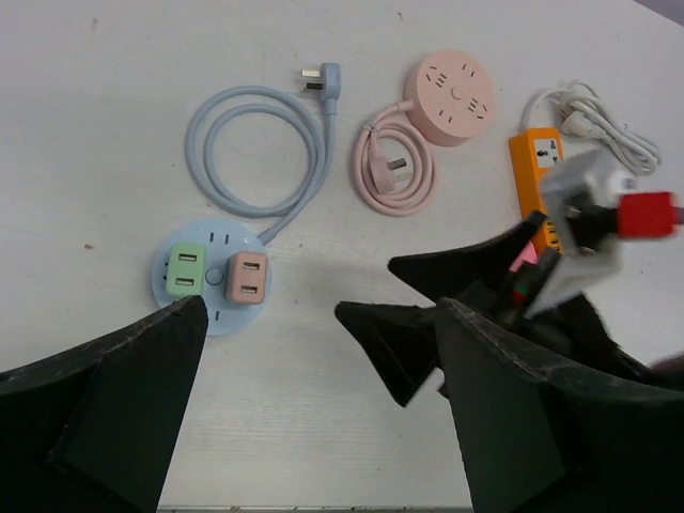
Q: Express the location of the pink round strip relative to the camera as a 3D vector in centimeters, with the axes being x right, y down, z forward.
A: (13.3, -17.8, 45.5)
